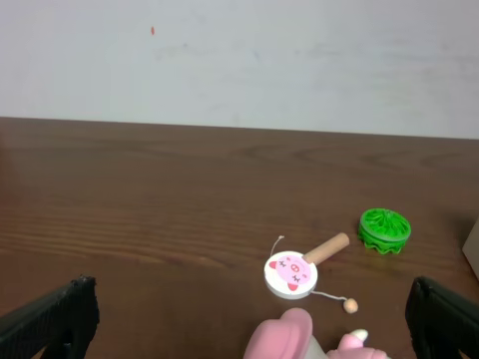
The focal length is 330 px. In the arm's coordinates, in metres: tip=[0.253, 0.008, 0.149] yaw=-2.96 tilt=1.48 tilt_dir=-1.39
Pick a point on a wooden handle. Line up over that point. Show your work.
Wooden handle: pixel (337, 242)
Spot straight below the gripper: below the image
Offset right in the image ≈ 0.099 m
Offset up in the image ≈ 0.189 m
Image right, in the arm's axes = (cos(yaw), sin(yaw)) = (cos(-2.96), sin(-2.96)) = (-0.984, -0.181)
Image up, in the arm's axes = (-sin(yaw), cos(yaw)) = (0.181, -0.984)
Move = offset right × image right + offset up × image up = 0.099 × (-0.984, -0.181) + 0.189 × (0.181, -0.984) = (-0.063, -0.204) m
Goal = tip + move = (0.253, 0.008) + (-0.063, -0.204) = (0.190, -0.196) m
Length of the move = √((-0.063)² + (-0.204)²) = 0.214 m
Lined up already (within 0.02 m)? 0.214 ≥ 0.02, so no
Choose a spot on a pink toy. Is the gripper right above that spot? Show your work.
Pink toy: pixel (281, 340)
Spot straight below the gripper: below the image
Offset right in the image ≈ 0.025 m
Offset up in the image ≈ 0.055 m
Image right, in the arm's axes = (cos(yaw), sin(yaw)) = (cos(-2.96), sin(-2.96)) = (-0.984, -0.181)
Image up, in the arm's axes = (-sin(yaw), cos(yaw)) = (0.181, -0.984)
Move = offset right × image right + offset up × image up = 0.025 × (-0.984, -0.181) + 0.055 × (0.181, -0.984) = (-0.015, -0.059) m
Goal = tip + move = (0.253, 0.008) + (-0.015, -0.059) = (0.238, -0.051) m
Length of the move = √((-0.015)² + (-0.059)²) = 0.061 m
Lined up (within 0.02 m)? 0.061 ≥ 0.02, so no
